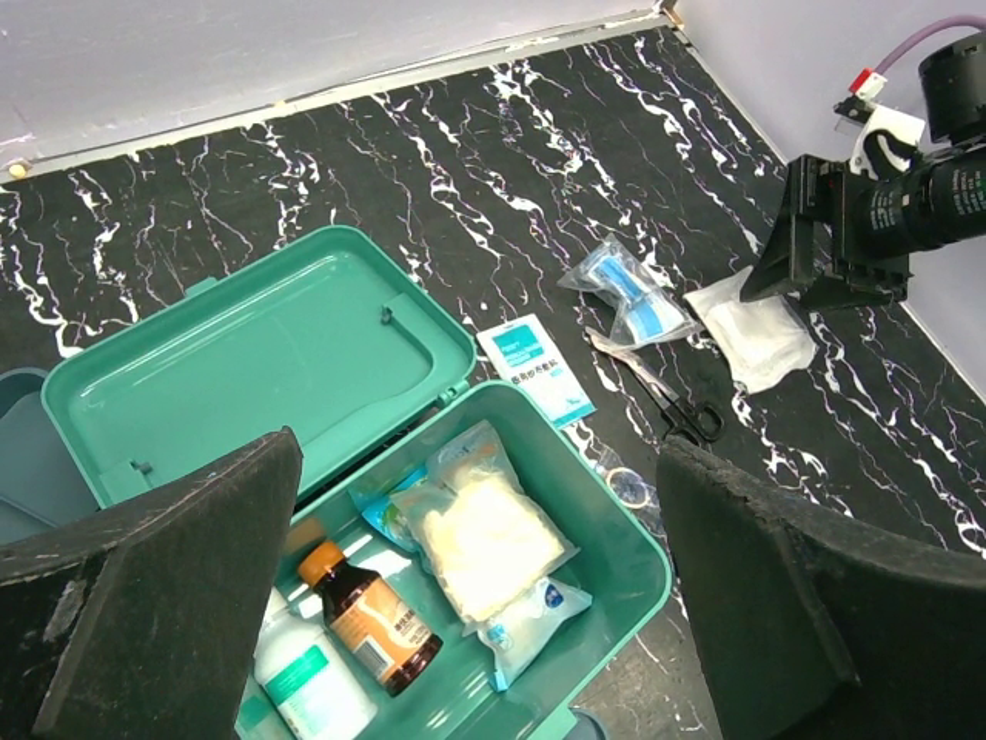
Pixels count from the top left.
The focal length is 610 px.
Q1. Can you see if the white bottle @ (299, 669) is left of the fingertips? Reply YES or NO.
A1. YES

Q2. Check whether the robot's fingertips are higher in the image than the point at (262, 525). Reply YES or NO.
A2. YES

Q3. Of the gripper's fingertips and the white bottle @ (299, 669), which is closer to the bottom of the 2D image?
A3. the white bottle @ (299, 669)

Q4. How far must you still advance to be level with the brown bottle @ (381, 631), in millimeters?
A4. 31

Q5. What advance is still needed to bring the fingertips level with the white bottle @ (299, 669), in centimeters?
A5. 0.9

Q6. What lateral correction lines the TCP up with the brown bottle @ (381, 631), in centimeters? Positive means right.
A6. -5.8

